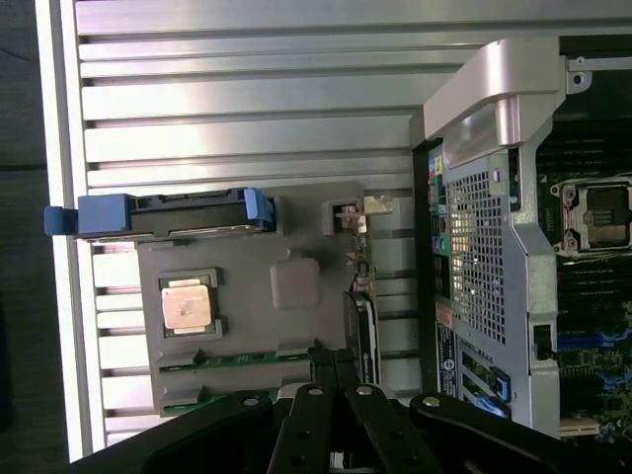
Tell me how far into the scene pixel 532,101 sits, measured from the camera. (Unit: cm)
That's 21.3 cm.
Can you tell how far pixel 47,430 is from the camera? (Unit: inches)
I'd say 48.1 in.
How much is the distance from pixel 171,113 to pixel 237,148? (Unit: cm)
The distance is about 7.2 cm.
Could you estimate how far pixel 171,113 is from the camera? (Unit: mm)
About 371 mm from the camera.
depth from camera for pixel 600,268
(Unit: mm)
The depth is 367 mm.
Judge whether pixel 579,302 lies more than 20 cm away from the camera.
Yep.
